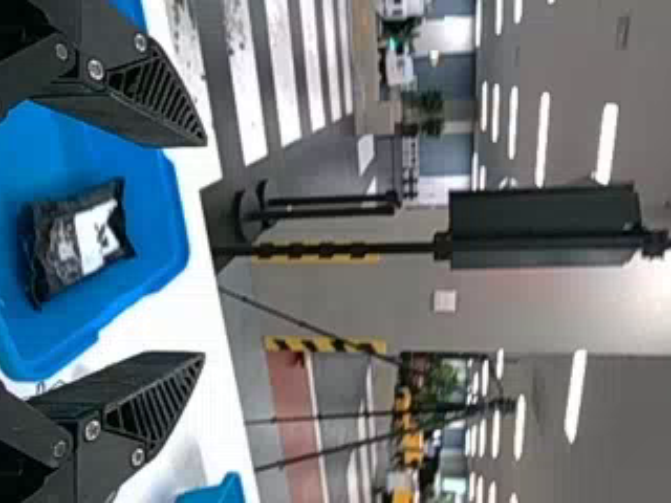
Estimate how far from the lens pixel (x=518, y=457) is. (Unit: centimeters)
749 cm.

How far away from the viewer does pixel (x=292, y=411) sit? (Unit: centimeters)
355 cm.

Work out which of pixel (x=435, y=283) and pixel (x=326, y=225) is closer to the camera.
Pixel (x=435, y=283).

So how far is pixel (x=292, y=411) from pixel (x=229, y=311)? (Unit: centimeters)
137 cm.

